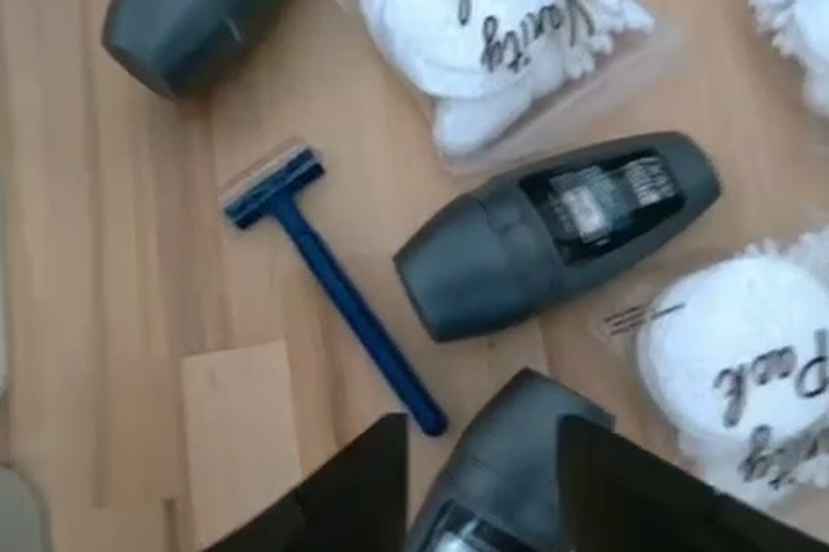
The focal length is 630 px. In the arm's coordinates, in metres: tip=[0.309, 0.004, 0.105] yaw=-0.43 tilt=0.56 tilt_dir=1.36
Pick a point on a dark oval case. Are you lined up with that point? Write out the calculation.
Dark oval case: pixel (487, 517)
Spot straight below the gripper: (501, 452)
Offset right in the picture ≈ -0.005 m
Offset up in the picture ≈ -0.019 m
Picture right, in the arm's axes = (cos(yaw), sin(yaw)) = (cos(-0.43), sin(-0.43)) = (0.909, -0.417)
Picture up, in the arm's axes = (-sin(yaw), cos(yaw)) = (0.417, 0.909)
Move = offset right × picture right + offset up × picture up = -0.005 × (0.909, -0.417) + (-0.019) × (0.417, 0.909) = (-0.012, -0.015) m
Goal = tip + move = (0.309, 0.004) + (-0.012, -0.015) = (0.297, -0.011) m
Length of the move = √((-0.012)² + (-0.015)²) = 0.019 m
Lined up (within 0.02 m)? 0.019 < 0.02, so yes
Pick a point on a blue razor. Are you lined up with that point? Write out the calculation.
Blue razor: pixel (353, 308)
Spot straight below the gripper: (501, 452)
Offset right in the picture ≈ -0.051 m
Offset up in the picture ≈ 0.050 m
Picture right, in the arm's axes = (cos(yaw), sin(yaw)) = (cos(-0.43), sin(-0.43)) = (0.909, -0.417)
Picture up, in the arm's axes = (-sin(yaw), cos(yaw)) = (0.417, 0.909)
Move = offset right × picture right + offset up × picture up = -0.051 × (0.909, -0.417) + 0.050 × (0.417, 0.909) = (-0.026, 0.067) m
Goal = tip + move = (0.309, 0.004) + (-0.026, 0.067) = (0.283, 0.071) m
Length of the move = √((-0.026)² + 0.067²) = 0.072 m
Lined up (within 0.02 m)? 0.072 ≥ 0.02, so no
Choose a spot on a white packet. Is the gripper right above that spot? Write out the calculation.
White packet: pixel (775, 374)
Spot straight below the gripper: (501, 452)
Offset right in the picture ≈ 0.083 m
Offset up in the picture ≈ 0.023 m
Picture right, in the arm's axes = (cos(yaw), sin(yaw)) = (cos(-0.43), sin(-0.43)) = (0.909, -0.417)
Picture up, in the arm's axes = (-sin(yaw), cos(yaw)) = (0.417, 0.909)
Move = offset right × picture right + offset up × picture up = 0.083 × (0.909, -0.417) + 0.023 × (0.417, 0.909) = (0.085, -0.014) m
Goal = tip + move = (0.309, 0.004) + (0.085, -0.014) = (0.394, -0.010) m
Length of the move = √(0.085² + (-0.014)²) = 0.086 m
Lined up (within 0.02 m)? 0.086 ≥ 0.02, so no
